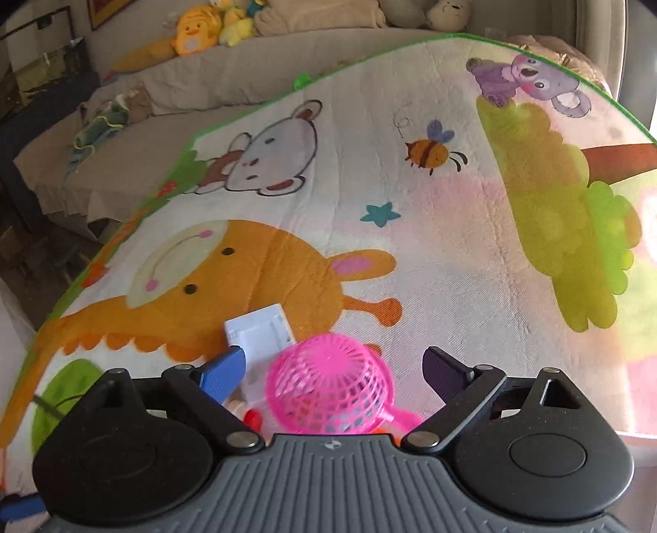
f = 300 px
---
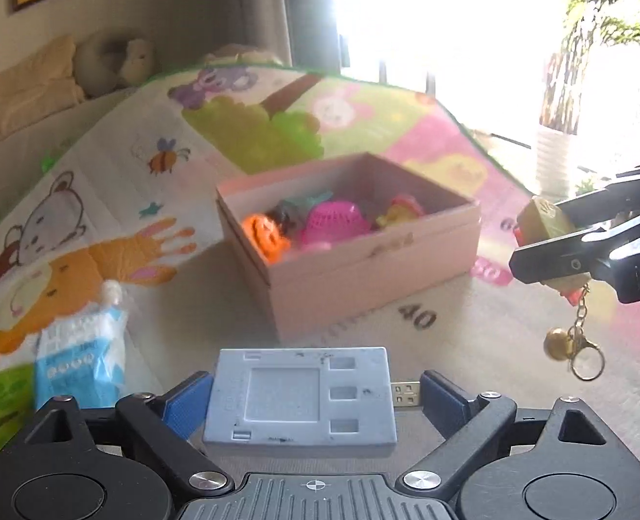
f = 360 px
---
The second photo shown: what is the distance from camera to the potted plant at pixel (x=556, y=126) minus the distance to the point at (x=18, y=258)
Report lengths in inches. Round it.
~39 inches
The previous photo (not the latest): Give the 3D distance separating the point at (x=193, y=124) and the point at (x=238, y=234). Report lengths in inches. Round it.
~37 inches
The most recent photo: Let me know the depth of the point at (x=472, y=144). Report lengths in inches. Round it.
~21 inches
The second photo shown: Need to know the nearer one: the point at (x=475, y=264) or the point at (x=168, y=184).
the point at (x=475, y=264)
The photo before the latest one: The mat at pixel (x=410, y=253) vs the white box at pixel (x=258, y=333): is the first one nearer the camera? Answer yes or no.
no
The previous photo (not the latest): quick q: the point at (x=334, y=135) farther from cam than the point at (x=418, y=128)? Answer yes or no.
yes
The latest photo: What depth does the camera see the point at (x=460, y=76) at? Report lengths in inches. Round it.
~95 inches
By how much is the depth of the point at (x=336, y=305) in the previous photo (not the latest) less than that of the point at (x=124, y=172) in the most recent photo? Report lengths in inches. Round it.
13 inches
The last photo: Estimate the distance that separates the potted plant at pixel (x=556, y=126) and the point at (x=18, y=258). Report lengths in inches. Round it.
~86 inches
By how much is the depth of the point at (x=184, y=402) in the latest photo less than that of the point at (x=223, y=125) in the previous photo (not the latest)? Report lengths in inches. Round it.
19 inches
